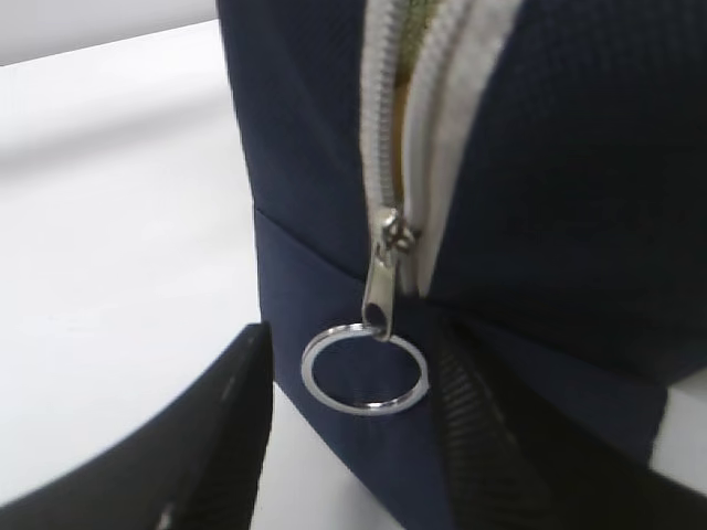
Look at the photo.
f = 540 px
What distance separates the surface at x=464, y=433 from the camera (centimeters)?
9.5
Please tell me the depth of the surface at x=123, y=141 as seen from the camera. I need it in centimeters.
42.0
Which is further off, the surface at x=455, y=368 or the surface at x=69, y=194?
surface at x=69, y=194
please estimate depth for the surface at x=136, y=345
I need it in centimeters.
24.4
From where this photo was taken, how far away is the surface at x=50, y=189 (centimeters)?
36.3
What's the z-distance of the surface at x=439, y=348 from the camera (centimeters)?
11.1
What's the as-the-crow-flies distance from the surface at x=439, y=348 to the surface at x=69, y=194 (centimeters)?
32.4
Kindly provide the distance between the surface at x=123, y=141 and the surface at x=136, y=345. I need it in centimeters.
23.0
